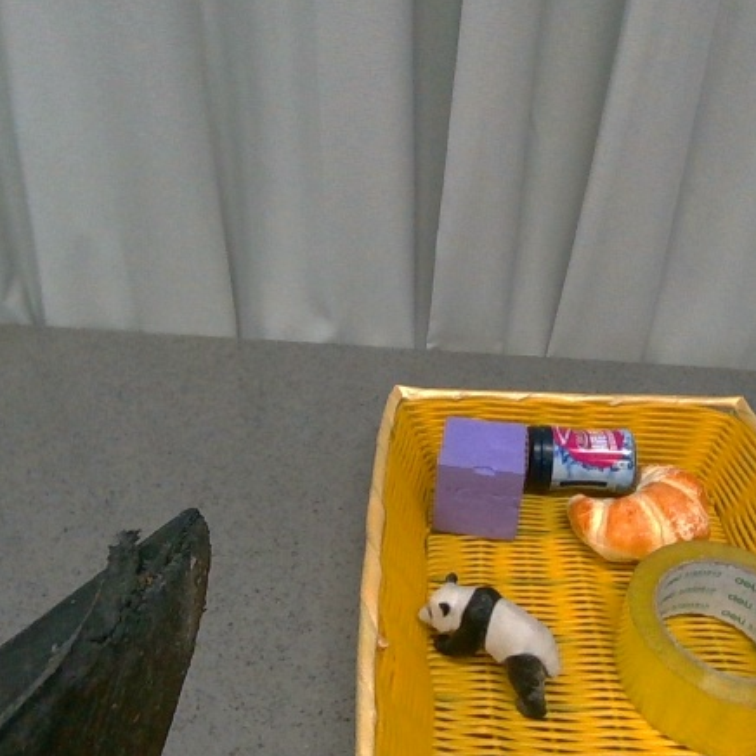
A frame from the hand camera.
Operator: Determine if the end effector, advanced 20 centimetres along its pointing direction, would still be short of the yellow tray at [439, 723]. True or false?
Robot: False
